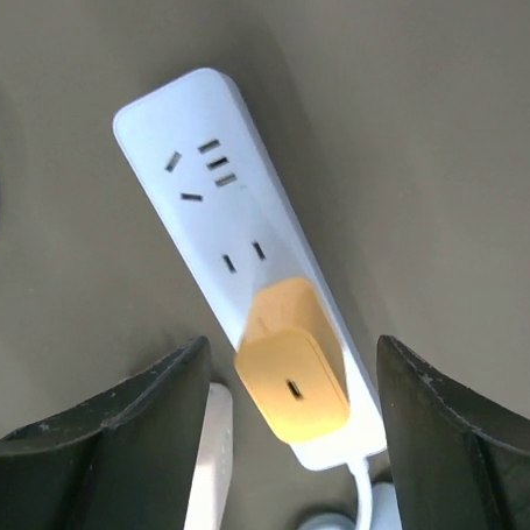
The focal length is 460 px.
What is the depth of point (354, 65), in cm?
17.1
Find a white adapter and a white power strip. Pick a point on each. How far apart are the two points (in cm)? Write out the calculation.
White adapter: at (209, 464), depth ~ 18.0 cm
White power strip: at (211, 214), depth ~ 16.6 cm
Offset across the image ~ 9.7 cm
Depth offset = 18.0 - 16.6 = 1.4 cm
Straight-line distance = sqrt(offset across the image**2 + depth offset**2) = sqrt(9.7**2 + 1.4**2) = 9.8 cm
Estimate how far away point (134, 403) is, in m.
0.089
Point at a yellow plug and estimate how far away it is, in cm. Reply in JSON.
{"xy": [290, 366], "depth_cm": 14.1}
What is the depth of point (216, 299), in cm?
17.9
